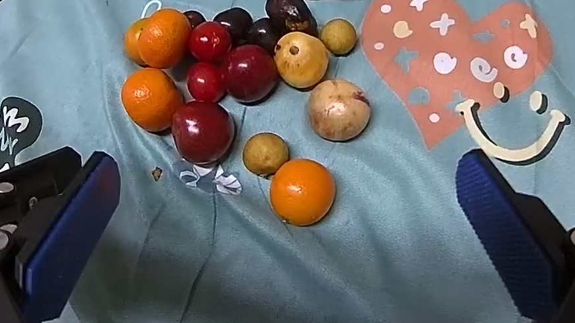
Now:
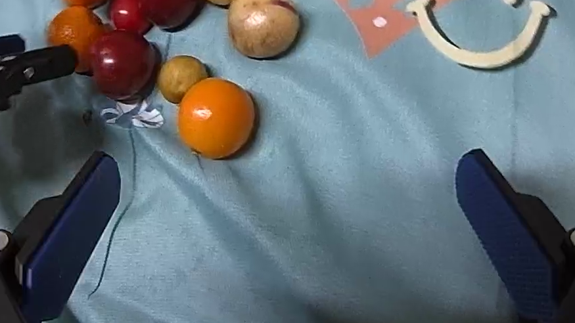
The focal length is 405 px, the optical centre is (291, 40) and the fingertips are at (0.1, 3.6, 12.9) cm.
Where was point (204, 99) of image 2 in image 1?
[296, 176]
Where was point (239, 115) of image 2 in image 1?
[324, 191]
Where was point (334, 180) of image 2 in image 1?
[397, 245]
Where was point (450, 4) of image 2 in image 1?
[490, 108]
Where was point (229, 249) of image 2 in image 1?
[310, 299]
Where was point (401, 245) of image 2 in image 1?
[447, 293]
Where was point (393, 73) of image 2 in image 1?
[446, 162]
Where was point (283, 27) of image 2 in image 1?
[361, 119]
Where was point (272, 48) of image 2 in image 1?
[348, 134]
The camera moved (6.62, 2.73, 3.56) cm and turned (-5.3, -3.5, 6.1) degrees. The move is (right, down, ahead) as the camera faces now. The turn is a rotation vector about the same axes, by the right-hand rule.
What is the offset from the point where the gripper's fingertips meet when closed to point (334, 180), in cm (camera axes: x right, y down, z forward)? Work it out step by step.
Same point in image 1: (397, 245)
Lens distortion: too large to triangulate
Estimated depth: about 17.7 cm
Right of the camera: about 2.0 cm
Down from the camera: about 6.4 cm
Offset = (right, down, depth) - fingertips = (2.0, 6.4, 17.7) - (0.1, 3.6, 12.9) = (1.9, 2.8, 4.8) cm
Is that point where the fingertips would close? no
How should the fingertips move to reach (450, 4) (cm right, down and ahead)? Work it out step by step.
Same point in image 1: (490, 108)
Lens distortion: too large to triangulate
Estimated depth: about 20.5 cm
Right of the camera: about 8.6 cm
Down from the camera: about -1.9 cm
Offset = (right, down, depth) - fingertips = (8.6, -1.9, 20.5) - (0.1, 3.6, 12.9) = (8.5, -5.5, 7.6) cm
Is that point where the fingertips would close? no
